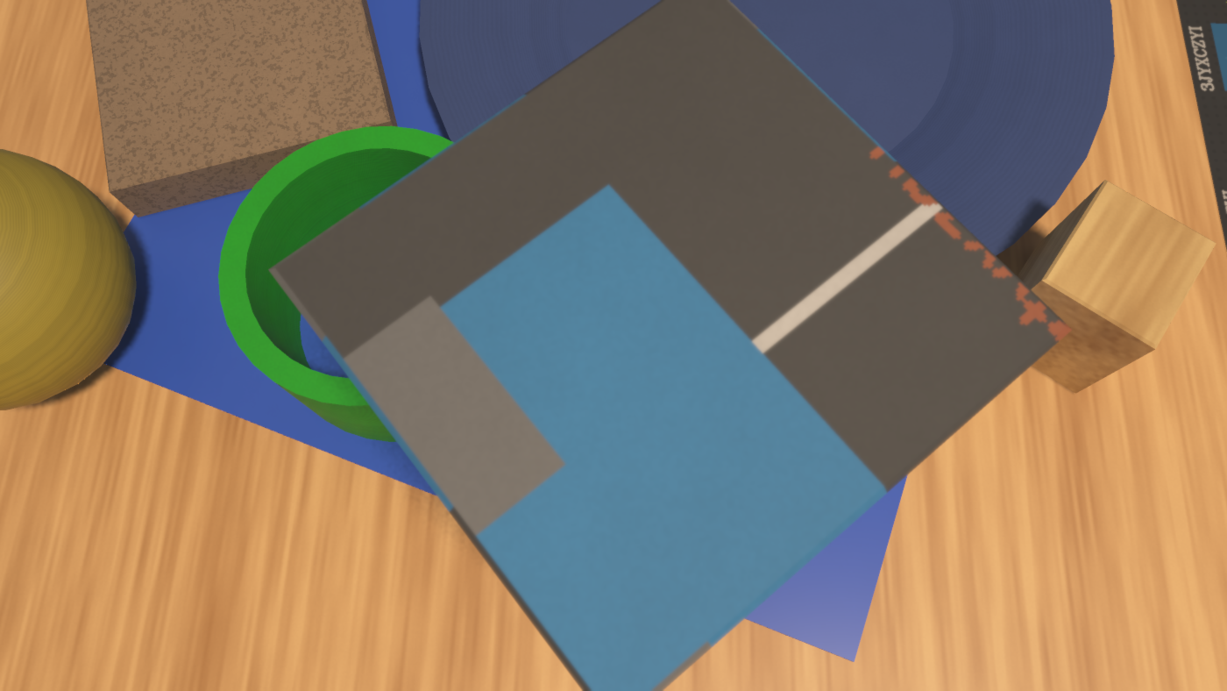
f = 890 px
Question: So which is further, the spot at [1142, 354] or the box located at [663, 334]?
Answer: spot at [1142, 354]

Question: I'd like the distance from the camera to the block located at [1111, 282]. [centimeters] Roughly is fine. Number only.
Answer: 27

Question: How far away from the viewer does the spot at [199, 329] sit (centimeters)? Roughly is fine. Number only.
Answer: 31

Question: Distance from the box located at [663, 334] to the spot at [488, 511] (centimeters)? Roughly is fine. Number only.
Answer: 3

